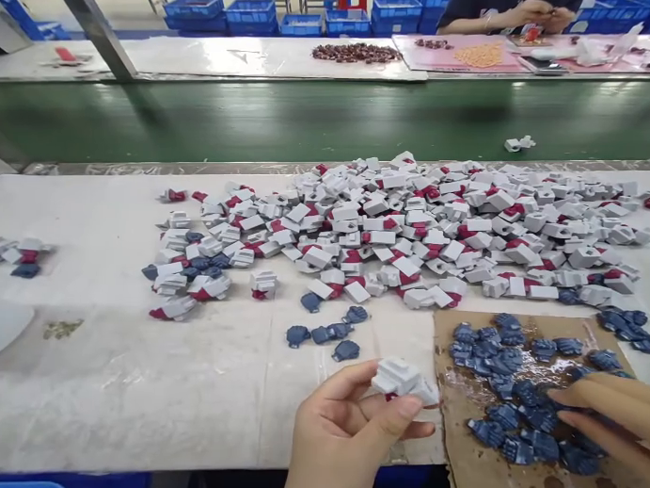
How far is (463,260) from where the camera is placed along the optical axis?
28.7 centimetres

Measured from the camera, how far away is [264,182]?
41.4 cm

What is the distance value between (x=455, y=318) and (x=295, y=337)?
15.0 centimetres

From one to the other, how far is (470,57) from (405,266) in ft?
2.882

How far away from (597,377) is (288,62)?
0.961m

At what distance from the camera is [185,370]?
248 mm

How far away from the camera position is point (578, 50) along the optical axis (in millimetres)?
715

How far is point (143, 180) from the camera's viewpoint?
0.419 m

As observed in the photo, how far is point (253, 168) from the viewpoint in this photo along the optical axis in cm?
44.0

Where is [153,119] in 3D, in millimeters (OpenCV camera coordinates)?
(-444, -428, 789)

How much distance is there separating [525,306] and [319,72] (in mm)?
769

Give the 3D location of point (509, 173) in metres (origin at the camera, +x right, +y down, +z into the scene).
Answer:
(0.233, -0.117, 0.368)

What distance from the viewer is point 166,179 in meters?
0.425

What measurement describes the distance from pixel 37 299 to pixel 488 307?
441 millimetres

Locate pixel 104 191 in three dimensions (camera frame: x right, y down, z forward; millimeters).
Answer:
(-289, -91, 401)

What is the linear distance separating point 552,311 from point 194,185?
0.458 meters

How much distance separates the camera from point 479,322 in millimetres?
272

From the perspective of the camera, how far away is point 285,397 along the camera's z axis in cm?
23.4
